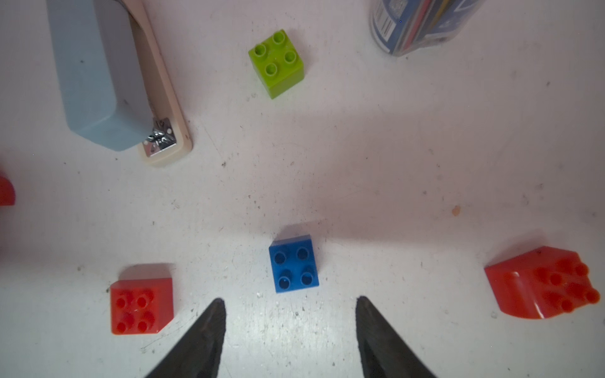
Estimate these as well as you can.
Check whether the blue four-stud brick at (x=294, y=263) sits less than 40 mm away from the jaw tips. no
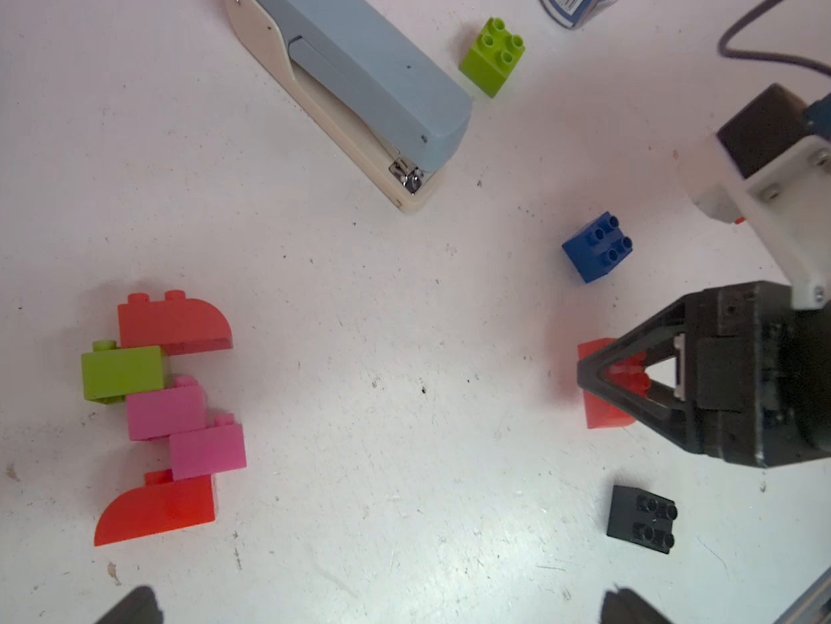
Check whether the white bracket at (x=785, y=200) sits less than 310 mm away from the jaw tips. yes
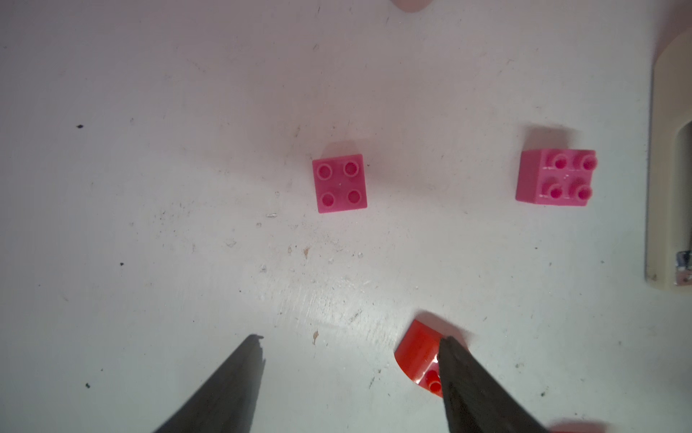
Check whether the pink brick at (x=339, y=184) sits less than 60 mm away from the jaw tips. no
